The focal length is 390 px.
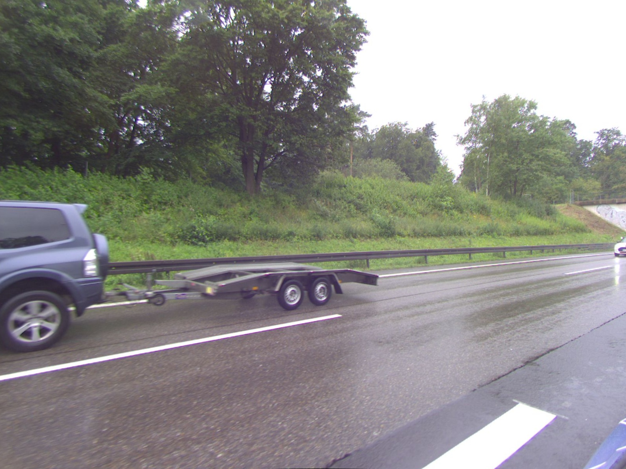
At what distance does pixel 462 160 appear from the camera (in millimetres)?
39500

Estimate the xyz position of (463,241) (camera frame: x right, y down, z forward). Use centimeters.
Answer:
(930, 40, 2386)

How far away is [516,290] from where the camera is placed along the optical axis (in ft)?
32.3

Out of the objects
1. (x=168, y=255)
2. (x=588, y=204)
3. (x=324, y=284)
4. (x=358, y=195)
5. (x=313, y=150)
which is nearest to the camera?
(x=324, y=284)

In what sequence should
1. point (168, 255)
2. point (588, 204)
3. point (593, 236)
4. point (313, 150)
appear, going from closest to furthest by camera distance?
1. point (168, 255)
2. point (313, 150)
3. point (593, 236)
4. point (588, 204)

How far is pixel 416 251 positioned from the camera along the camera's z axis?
17.6m

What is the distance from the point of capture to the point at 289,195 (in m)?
22.1

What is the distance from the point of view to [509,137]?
38214 mm

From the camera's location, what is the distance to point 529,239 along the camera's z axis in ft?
97.2

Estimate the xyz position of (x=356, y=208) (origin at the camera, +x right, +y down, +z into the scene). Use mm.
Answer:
(2624, -1504, 23398)

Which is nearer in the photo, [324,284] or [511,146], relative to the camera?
[324,284]

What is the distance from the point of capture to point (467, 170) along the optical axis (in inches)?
1553

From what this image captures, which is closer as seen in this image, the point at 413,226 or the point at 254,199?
the point at 254,199

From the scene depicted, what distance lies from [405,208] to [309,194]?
22.8ft

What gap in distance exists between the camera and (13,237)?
193 inches

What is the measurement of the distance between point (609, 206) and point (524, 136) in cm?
2199

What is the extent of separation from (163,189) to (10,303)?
12.8 m

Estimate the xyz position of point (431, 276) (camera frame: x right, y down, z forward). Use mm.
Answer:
(4005, 1363, 13007)

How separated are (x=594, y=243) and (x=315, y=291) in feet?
116

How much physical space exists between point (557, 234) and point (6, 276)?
3981 cm

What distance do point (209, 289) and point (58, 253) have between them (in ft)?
9.91

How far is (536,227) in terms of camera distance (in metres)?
32.8
